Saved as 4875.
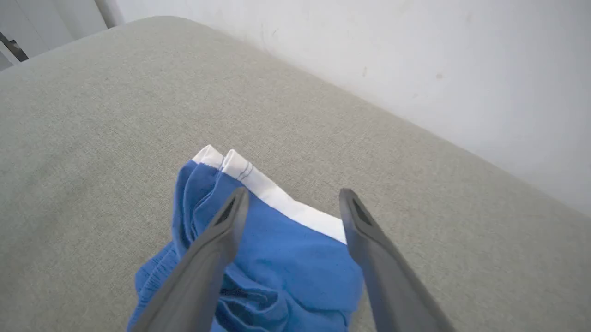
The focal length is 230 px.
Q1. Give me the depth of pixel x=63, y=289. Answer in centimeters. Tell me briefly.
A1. 16.2 centimeters or so.

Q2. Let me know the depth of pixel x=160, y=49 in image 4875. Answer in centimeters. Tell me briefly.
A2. Depth: 33.4 centimeters.

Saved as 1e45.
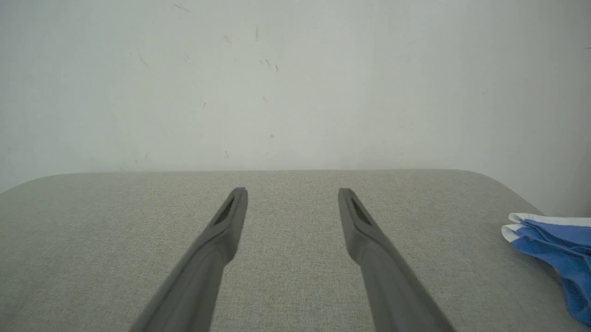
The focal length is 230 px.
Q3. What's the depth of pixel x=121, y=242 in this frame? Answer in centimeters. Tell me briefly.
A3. Approximately 28.1 centimeters.

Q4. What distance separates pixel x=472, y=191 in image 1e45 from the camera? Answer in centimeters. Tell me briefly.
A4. Roughly 36.0 centimeters from the viewpoint.

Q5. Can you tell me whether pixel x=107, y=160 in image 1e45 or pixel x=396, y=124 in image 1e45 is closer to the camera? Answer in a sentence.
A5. Pixel x=396, y=124 in image 1e45 is in front.

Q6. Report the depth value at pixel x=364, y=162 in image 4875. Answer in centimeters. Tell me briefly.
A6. 23.9 centimeters or so.

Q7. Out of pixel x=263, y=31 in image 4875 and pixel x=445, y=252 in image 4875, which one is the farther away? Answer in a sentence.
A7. I'd go with pixel x=263, y=31 in image 4875.

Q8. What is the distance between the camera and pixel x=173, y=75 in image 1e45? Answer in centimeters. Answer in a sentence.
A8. It's roughly 52.0 centimeters from the lens.

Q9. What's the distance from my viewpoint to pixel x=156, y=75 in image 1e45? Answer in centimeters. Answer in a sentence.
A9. It's 52.3 centimeters away.

